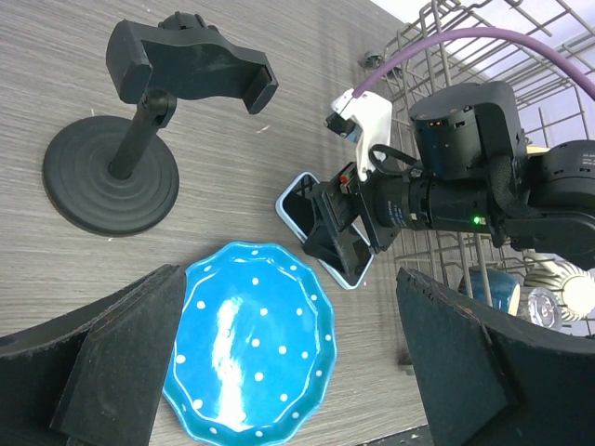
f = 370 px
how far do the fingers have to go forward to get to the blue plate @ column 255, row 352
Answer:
around 2 in
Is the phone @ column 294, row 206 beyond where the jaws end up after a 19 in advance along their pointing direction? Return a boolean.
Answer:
false
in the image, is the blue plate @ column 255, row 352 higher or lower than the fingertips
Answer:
lower
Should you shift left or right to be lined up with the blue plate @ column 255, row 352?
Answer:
left
